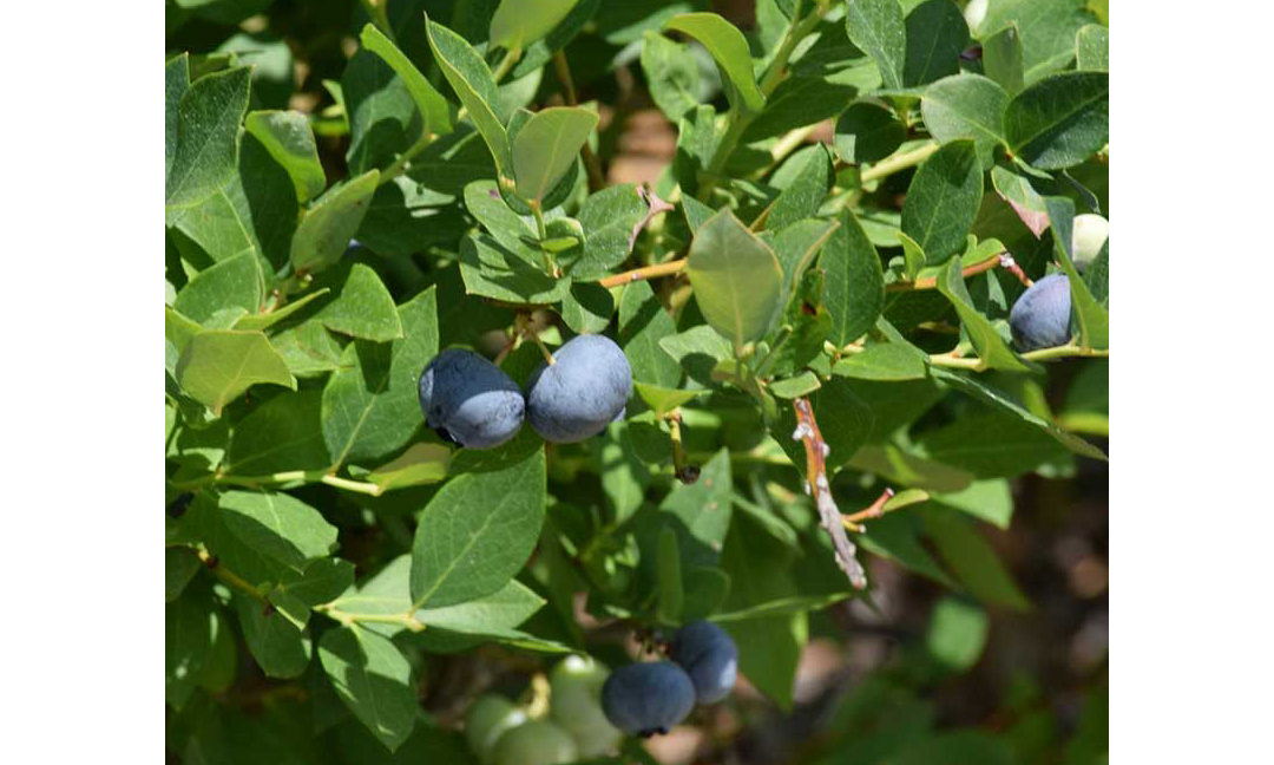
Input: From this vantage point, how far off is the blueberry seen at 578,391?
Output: 25.8 cm
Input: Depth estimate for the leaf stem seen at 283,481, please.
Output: 29.1 cm
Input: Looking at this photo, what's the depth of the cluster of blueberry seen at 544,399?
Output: 26.3 cm
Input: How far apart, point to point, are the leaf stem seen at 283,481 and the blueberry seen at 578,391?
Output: 5.3 cm
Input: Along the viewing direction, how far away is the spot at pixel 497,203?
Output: 26.6 cm
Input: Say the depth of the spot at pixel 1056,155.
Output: 27.6 cm
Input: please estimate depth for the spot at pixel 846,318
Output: 26.7 cm
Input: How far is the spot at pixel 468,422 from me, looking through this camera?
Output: 26.3 cm
